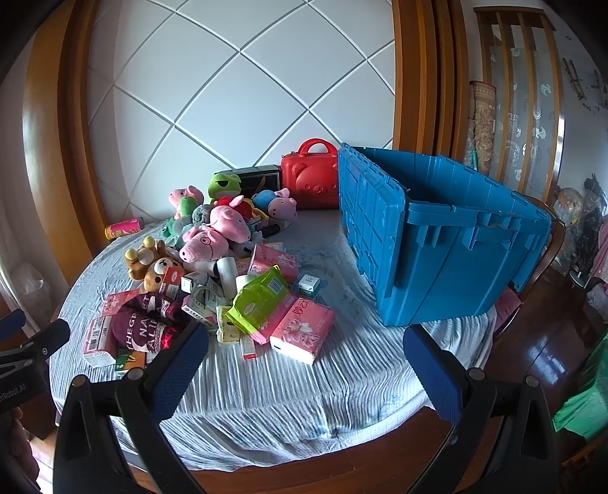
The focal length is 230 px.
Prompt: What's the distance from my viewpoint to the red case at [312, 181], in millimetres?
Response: Approx. 884 millimetres.

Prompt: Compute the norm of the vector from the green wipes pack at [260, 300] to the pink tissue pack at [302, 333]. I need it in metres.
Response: Approx. 0.102 metres.

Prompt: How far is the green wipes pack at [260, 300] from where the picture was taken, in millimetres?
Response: Approx. 439 millimetres.

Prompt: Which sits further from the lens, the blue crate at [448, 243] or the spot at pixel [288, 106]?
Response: The spot at pixel [288, 106].

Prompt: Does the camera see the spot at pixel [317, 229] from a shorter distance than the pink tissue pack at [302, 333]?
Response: No.

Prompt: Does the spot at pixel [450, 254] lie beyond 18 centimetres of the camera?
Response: Yes.

